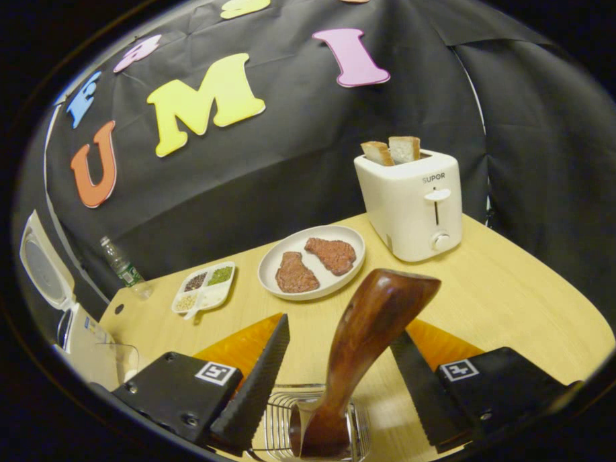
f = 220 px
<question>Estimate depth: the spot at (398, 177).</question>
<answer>23.2 centimeters</answer>
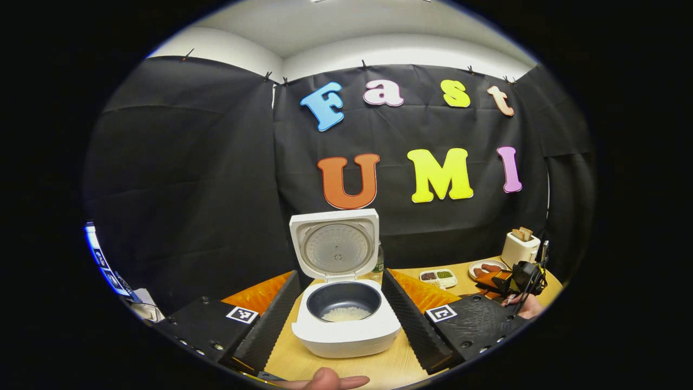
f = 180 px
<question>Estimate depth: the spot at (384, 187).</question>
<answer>82.3 centimeters</answer>
